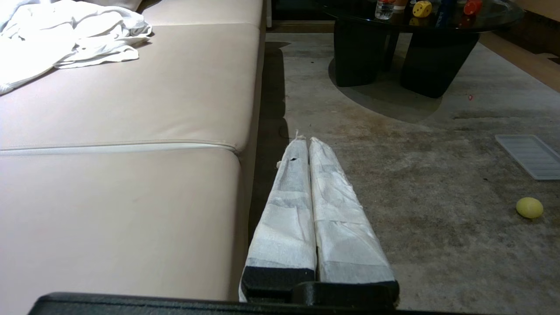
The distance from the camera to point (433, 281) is 77.1 cm.
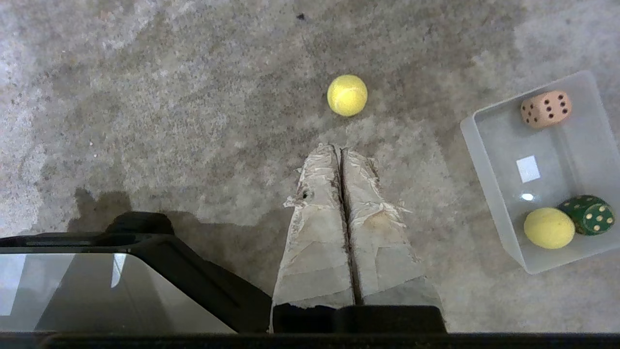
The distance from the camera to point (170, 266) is 35.2 cm.
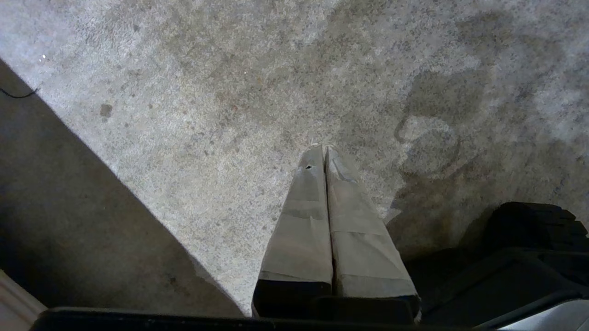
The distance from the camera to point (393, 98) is 44.5 cm.
